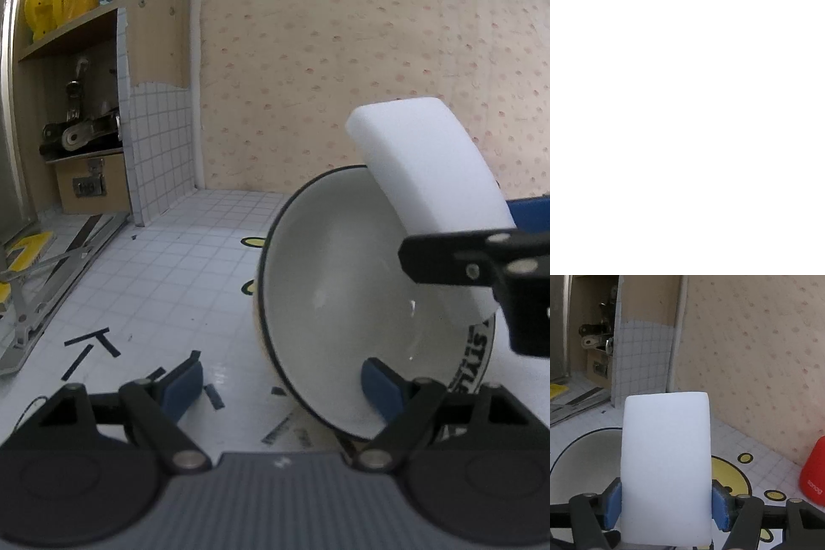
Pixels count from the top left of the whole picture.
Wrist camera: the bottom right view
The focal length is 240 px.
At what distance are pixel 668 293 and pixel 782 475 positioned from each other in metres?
0.377

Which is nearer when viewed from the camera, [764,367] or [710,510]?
[710,510]

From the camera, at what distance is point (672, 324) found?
45.9cm

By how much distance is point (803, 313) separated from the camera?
0.971 feet

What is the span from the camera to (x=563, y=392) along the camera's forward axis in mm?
442

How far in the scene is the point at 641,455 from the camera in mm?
132

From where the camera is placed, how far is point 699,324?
42.5 centimetres

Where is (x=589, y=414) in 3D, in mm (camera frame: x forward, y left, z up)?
(392, 169, -2)

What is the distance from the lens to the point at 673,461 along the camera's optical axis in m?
0.130

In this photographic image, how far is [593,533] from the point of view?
62 millimetres

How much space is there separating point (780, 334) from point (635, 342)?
248 mm

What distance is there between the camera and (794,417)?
14.02 inches

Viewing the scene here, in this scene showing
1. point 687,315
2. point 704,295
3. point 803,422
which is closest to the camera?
point 803,422

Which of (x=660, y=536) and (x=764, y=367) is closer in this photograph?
(x=660, y=536)

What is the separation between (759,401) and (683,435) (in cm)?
28.8

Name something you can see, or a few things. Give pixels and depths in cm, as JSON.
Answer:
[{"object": "white sponge block", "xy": [666, 471], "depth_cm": 12.8}, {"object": "bowl", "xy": [586, 461], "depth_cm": 17.1}]

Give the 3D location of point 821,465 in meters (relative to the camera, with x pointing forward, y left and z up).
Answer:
(0.272, -0.177, -0.065)

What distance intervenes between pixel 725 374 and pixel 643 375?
15.7 cm
